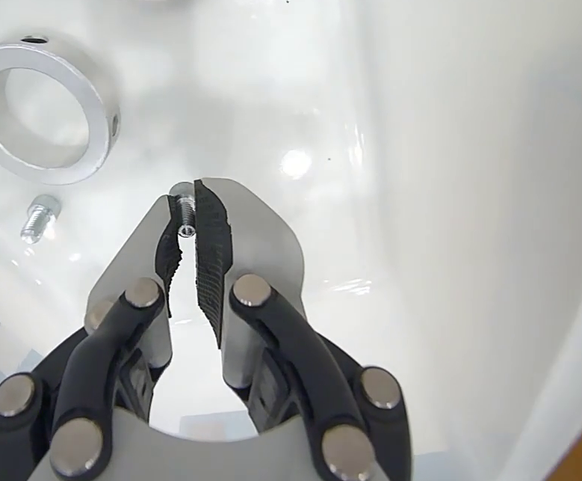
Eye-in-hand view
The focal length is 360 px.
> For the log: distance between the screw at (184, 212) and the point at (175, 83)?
1.8 inches.
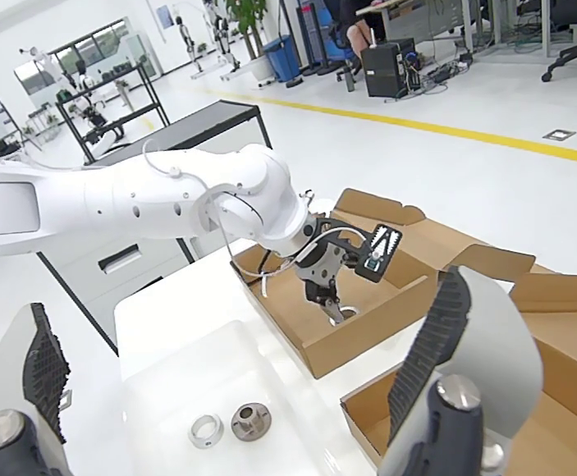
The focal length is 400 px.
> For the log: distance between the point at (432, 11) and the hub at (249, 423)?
181.8 inches.
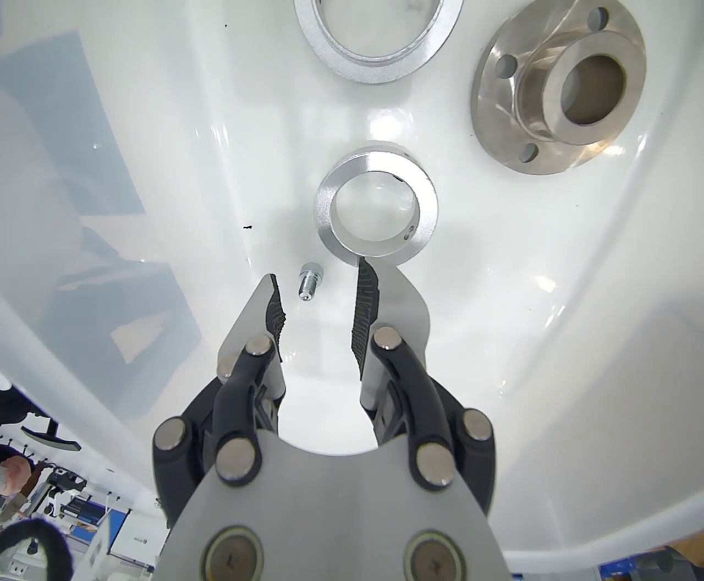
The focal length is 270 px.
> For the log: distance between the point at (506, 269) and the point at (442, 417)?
3.7 inches.
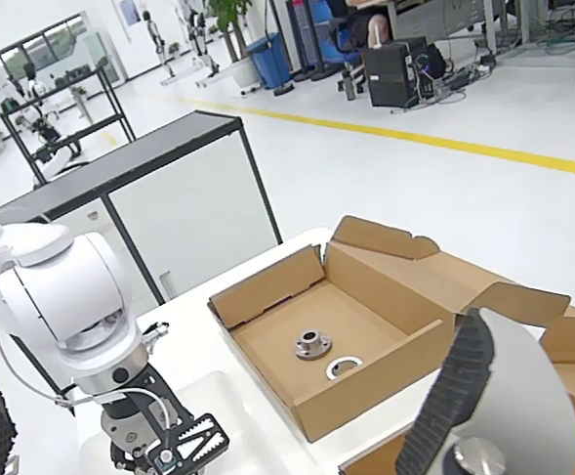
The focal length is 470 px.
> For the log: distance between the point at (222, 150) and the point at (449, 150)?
86.1 inches.
